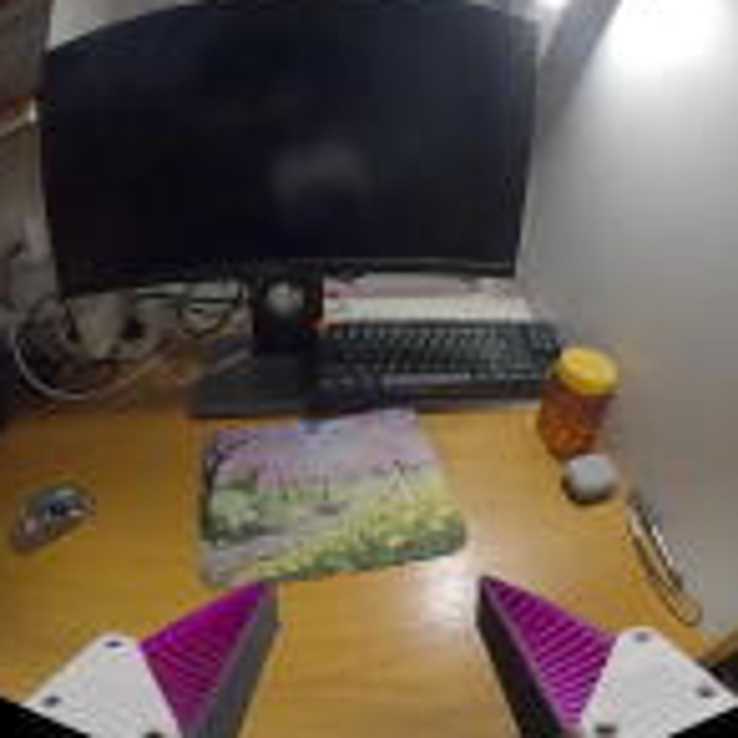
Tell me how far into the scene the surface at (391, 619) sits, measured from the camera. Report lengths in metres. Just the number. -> 0.341
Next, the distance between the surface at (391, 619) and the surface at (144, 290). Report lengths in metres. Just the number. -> 0.624
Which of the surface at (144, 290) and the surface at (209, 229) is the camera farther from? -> surface at (144, 290)
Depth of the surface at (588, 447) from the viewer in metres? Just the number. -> 0.521
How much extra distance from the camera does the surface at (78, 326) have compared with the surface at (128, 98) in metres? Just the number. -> 0.223
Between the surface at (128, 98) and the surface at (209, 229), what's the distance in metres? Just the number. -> 0.187
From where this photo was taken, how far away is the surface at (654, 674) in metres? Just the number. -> 0.067
